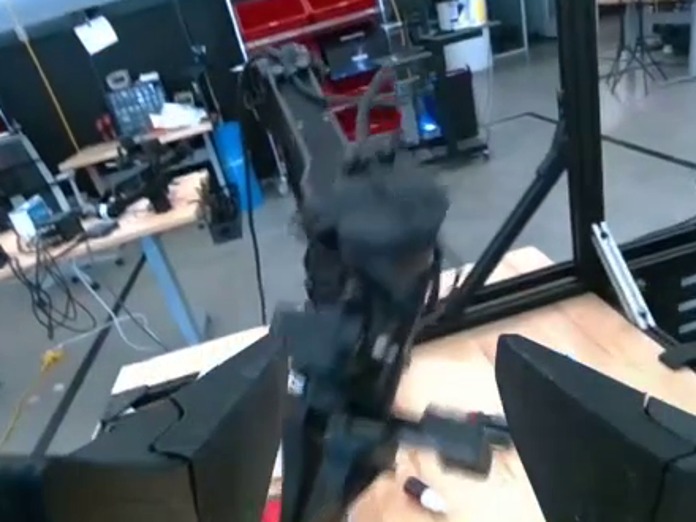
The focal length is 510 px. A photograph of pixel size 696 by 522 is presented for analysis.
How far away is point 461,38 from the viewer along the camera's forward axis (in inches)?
145.31

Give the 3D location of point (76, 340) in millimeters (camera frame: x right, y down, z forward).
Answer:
(-1587, 468, 2973)

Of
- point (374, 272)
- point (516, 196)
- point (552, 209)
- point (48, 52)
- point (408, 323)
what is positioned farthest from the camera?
point (48, 52)

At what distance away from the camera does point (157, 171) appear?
199.6cm

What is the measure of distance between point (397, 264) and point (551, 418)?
8.26 inches

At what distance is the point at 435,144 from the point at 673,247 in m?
3.486

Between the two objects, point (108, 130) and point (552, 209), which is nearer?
point (552, 209)

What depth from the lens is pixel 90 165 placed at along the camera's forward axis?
3636 millimetres

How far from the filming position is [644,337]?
638 mm

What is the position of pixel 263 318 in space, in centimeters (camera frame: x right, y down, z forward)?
(-44.4, 30.3, 268.4)

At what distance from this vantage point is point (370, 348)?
290 mm

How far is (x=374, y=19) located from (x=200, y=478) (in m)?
4.660

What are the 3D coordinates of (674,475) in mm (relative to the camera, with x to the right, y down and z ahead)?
(36, 24, 56)

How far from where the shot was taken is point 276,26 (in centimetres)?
416.1

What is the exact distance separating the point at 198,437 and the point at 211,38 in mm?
4656

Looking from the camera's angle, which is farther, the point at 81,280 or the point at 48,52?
the point at 48,52

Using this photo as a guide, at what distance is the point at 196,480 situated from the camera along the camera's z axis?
0.061 m

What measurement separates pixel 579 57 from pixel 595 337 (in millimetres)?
351

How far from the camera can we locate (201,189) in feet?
7.171

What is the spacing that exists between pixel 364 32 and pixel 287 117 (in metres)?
4.205

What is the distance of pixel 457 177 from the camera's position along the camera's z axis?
12.482ft

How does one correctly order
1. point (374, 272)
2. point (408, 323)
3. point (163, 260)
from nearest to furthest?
point (374, 272), point (408, 323), point (163, 260)

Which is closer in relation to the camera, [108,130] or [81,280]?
[81,280]
